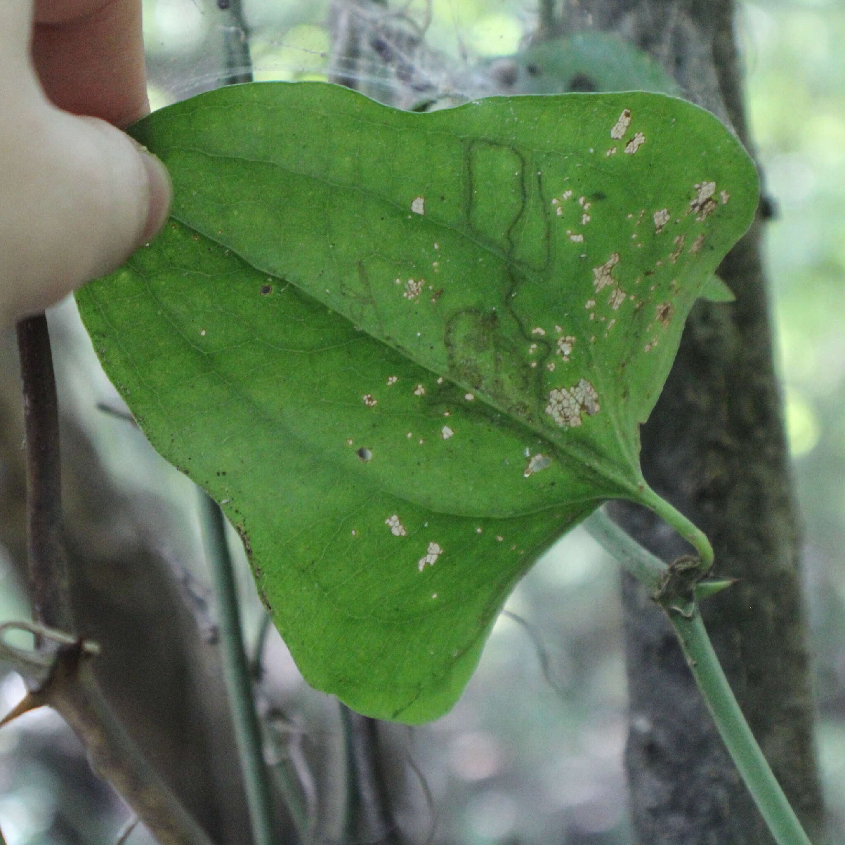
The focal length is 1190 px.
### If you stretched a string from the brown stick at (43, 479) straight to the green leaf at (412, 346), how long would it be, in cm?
6 cm

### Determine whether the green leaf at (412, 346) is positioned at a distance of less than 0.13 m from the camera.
No

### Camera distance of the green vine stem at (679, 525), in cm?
17 cm

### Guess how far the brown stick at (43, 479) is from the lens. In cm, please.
19 cm

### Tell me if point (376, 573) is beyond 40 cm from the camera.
No

